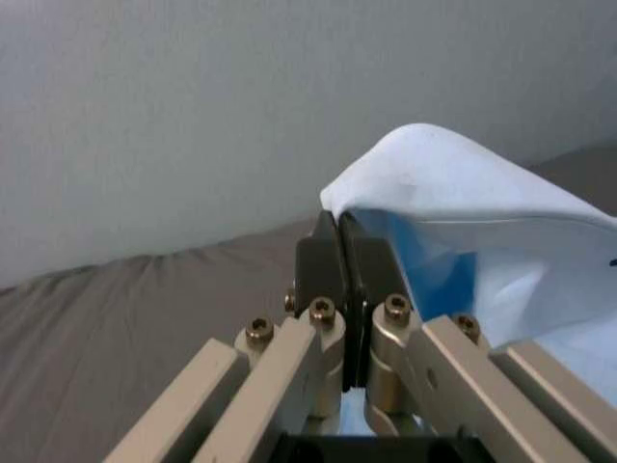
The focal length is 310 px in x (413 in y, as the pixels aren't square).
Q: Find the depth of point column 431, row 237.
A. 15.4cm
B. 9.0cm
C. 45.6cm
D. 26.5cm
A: A
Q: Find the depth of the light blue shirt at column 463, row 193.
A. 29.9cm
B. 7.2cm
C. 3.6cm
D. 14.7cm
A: D
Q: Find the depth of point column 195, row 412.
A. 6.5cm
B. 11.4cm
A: A
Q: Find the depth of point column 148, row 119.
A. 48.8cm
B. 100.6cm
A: A
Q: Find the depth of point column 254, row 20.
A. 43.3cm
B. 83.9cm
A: A
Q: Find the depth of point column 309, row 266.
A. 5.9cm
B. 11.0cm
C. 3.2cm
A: B
